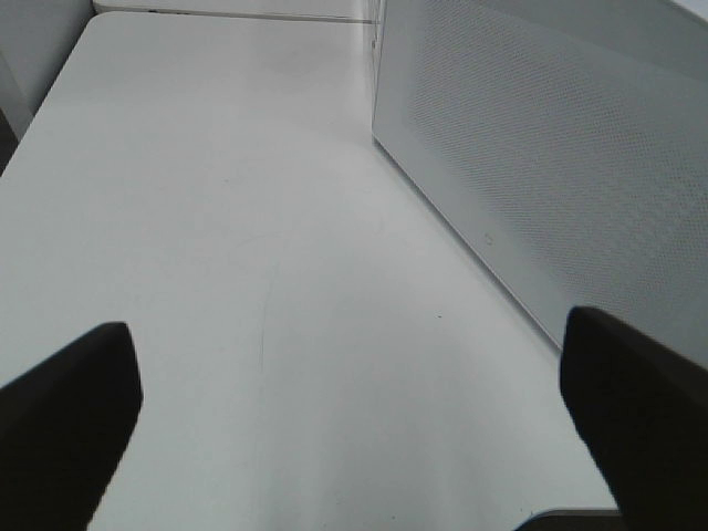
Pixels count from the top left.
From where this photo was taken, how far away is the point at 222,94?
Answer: 0.59m
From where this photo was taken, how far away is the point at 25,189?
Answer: 0.49m
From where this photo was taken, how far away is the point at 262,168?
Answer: 0.52m
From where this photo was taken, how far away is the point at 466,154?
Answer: 0.42m
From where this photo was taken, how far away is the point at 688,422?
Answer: 0.08m
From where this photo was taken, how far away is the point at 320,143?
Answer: 0.54m
